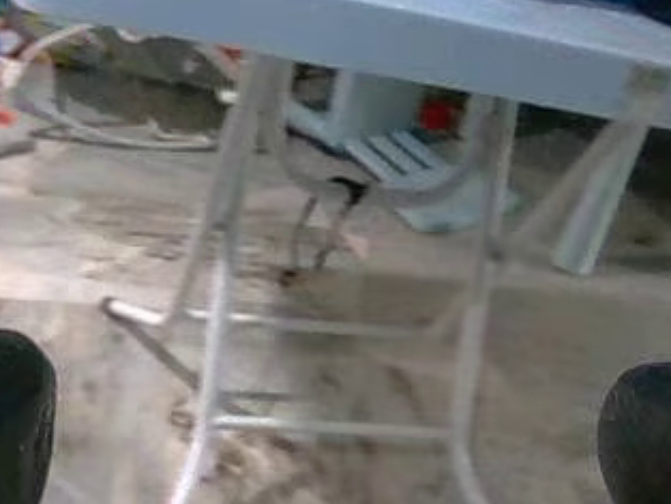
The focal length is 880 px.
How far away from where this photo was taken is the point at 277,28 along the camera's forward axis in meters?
0.50

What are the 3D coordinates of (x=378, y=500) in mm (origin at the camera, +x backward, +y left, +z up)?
(-1164, -59, -336)

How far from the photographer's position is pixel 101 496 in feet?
3.44

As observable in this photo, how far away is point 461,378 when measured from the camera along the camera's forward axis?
3.652 feet

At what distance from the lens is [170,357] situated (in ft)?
4.28

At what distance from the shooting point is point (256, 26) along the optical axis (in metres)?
0.49

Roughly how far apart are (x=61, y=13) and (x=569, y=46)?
288 millimetres

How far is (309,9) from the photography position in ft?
1.63

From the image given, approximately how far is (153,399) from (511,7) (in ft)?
2.70

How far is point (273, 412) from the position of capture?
1255mm

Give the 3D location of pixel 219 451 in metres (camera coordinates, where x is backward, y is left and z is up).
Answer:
(-1.167, 0.156, -0.271)

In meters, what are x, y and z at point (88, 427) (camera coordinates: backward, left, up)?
(-1.143, 0.330, -0.236)

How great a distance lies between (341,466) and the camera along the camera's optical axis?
1.20 m

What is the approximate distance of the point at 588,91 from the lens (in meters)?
0.54
